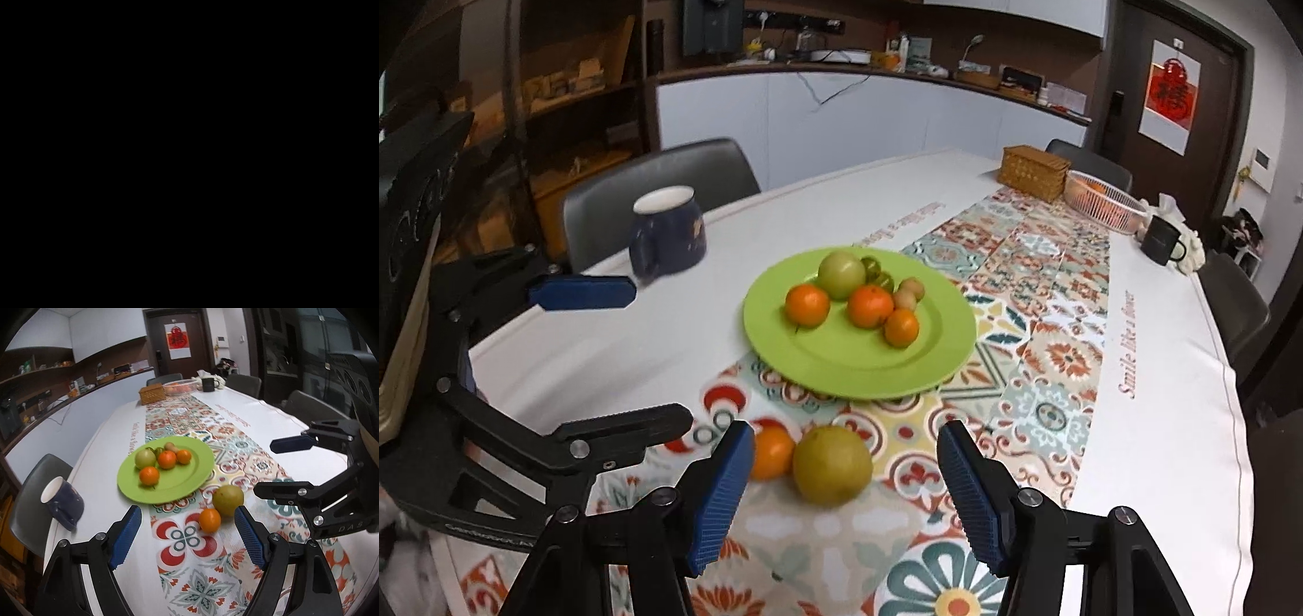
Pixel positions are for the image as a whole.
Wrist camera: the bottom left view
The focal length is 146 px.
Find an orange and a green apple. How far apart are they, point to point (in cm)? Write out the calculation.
Orange: pixel (210, 519), depth: about 18.9 cm
Green apple: pixel (145, 459), depth: about 30.1 cm
Offset in the image plane: about 15.1 cm
Depth offset = 30.1 - 18.9 = 11.2 cm
Straight-line distance = sqrt(offset in the image plane^2 + depth offset^2) = sqrt(15.1^2 + 11.2^2) = 18.8 cm
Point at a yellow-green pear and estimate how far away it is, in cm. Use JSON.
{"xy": [227, 499], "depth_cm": 19.5}
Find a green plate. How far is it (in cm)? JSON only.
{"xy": [184, 483], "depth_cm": 26.6}
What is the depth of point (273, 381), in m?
1.56
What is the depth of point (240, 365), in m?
1.64
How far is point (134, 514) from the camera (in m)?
0.10
